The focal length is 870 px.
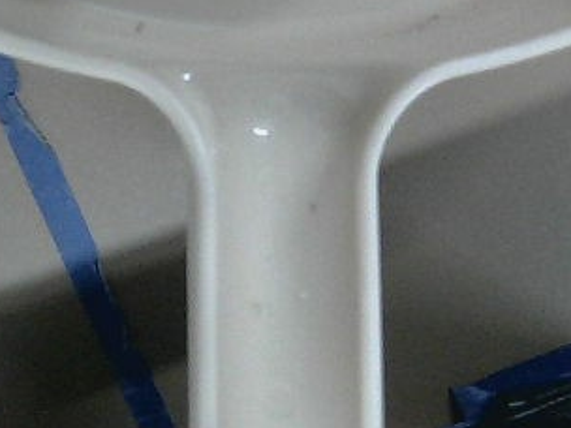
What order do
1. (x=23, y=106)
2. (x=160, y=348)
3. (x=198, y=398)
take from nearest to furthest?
(x=198, y=398) → (x=23, y=106) → (x=160, y=348)

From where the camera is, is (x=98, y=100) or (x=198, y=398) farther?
(x=98, y=100)

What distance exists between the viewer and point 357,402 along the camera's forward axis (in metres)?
0.143

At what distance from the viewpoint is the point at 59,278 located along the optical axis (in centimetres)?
23.3

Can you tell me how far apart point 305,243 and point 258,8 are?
3.19 inches

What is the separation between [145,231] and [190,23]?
0.058 metres

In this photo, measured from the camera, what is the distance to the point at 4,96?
8.59 inches

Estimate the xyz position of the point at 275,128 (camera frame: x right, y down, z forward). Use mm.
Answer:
(-2, -15, 150)

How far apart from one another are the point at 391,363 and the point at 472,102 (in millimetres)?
76

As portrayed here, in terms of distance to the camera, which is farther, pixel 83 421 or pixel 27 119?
pixel 83 421

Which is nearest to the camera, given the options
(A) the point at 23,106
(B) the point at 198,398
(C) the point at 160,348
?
(B) the point at 198,398

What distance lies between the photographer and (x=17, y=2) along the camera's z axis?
0.674 feet

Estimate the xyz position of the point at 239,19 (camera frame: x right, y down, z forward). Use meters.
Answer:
(-0.011, -0.045, 0.206)

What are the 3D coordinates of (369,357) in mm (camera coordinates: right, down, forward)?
(14, 24, 145)

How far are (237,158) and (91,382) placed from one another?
0.119m

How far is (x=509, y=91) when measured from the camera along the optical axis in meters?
0.235

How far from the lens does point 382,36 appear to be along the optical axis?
0.198m

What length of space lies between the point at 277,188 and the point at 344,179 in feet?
0.038

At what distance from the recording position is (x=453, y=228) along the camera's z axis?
24.3cm

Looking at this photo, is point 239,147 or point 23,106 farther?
point 23,106

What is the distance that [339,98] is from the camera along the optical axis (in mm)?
152

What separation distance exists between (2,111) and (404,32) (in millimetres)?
101

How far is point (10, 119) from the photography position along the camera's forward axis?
22.0 cm
